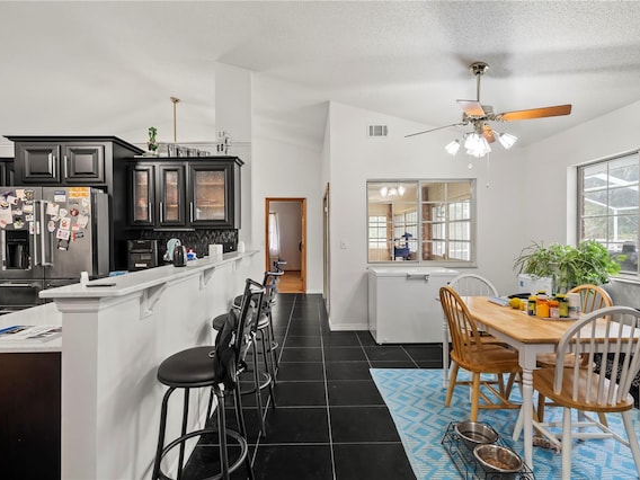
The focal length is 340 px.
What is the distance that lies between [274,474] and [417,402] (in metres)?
1.29

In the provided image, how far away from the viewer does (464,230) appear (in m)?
4.89

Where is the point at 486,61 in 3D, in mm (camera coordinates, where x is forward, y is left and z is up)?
(3017, -1459, 1569)

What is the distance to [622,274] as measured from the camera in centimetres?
348

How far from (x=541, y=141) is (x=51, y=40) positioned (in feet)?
18.8

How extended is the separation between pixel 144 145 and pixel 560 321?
570 centimetres

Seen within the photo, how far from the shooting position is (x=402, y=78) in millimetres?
3628

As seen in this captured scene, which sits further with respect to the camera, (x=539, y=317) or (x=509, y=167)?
(x=509, y=167)

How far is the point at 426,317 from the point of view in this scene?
13.6 feet

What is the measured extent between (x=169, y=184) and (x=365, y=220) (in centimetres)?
255

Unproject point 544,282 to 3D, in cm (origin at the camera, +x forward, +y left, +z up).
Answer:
(403, -263, -49)

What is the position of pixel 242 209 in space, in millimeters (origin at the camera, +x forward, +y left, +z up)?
(4176, 951, 382)

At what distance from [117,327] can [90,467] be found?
48 centimetres

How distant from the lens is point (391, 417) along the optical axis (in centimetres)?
248

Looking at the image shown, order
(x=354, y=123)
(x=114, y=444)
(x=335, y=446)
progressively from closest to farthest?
(x=114, y=444)
(x=335, y=446)
(x=354, y=123)

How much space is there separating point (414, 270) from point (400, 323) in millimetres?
684

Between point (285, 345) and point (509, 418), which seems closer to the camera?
point (509, 418)

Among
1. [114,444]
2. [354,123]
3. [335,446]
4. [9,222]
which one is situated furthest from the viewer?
[354,123]

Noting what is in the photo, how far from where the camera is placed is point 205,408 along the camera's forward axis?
2.46 meters

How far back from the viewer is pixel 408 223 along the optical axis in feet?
16.2

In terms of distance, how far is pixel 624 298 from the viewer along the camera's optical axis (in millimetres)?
3347

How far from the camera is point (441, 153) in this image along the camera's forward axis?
15.5 ft

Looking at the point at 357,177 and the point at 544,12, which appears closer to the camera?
the point at 544,12
